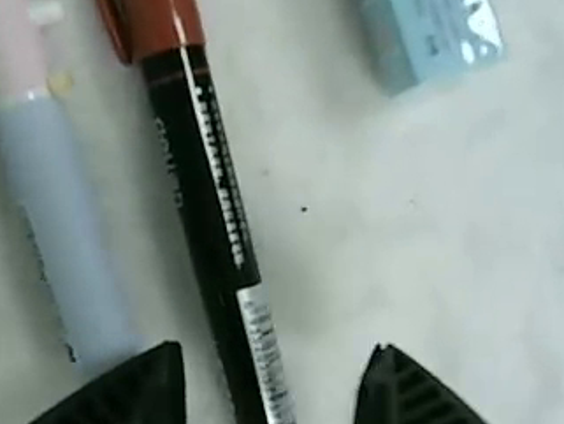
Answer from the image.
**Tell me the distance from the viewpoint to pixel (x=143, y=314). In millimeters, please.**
Depth: 148mm.

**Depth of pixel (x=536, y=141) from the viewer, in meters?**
The depth is 0.155m.

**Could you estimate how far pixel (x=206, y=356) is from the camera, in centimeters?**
15.0cm, roughly.

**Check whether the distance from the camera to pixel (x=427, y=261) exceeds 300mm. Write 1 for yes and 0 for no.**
0

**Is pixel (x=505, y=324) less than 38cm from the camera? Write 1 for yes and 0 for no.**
1

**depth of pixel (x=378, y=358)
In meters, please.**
0.129m from the camera.

